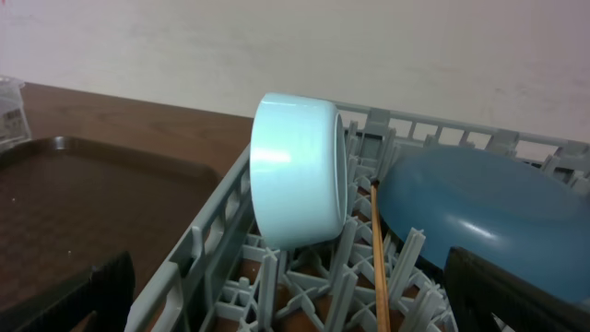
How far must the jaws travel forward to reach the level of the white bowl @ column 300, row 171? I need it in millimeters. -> 86 mm
